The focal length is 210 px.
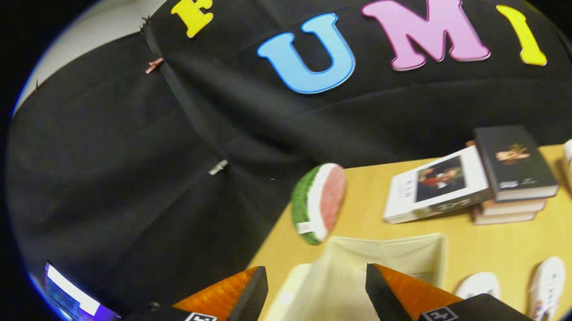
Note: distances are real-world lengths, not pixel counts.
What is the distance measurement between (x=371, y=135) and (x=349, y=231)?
1.379 feet

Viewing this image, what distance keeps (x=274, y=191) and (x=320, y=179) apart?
1.709 feet

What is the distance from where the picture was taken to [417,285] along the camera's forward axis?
0.269 feet

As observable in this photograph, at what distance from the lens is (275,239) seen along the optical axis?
2.297ft

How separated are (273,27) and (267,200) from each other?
93.7 centimetres

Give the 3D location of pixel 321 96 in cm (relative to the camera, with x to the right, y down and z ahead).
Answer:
(12.6, -27.6, 76.1)

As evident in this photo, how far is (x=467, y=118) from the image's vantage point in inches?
20.59

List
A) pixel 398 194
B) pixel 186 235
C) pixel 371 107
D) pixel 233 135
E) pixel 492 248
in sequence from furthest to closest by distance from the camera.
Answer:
pixel 233 135 > pixel 186 235 > pixel 371 107 > pixel 398 194 > pixel 492 248

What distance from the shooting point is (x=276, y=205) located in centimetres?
110.5

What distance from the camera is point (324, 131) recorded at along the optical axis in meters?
0.835

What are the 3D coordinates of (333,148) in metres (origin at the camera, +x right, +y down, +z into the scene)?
(0.190, -0.056, 0.847)

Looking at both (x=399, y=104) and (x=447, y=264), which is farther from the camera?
(x=399, y=104)

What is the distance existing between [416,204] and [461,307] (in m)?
0.429

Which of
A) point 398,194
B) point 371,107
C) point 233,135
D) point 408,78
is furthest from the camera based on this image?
point 233,135

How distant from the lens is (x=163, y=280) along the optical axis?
27.16 inches

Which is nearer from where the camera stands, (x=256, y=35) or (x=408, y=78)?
(x=408, y=78)

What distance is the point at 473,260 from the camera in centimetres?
25.6

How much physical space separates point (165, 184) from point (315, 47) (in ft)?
2.932

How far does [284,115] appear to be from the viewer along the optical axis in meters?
0.866

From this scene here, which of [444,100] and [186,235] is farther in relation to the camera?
[186,235]

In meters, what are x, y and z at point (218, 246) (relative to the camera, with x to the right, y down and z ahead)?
(-0.346, 0.469, 0.930)

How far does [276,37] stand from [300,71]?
18.7 centimetres

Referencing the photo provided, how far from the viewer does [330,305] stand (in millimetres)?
307
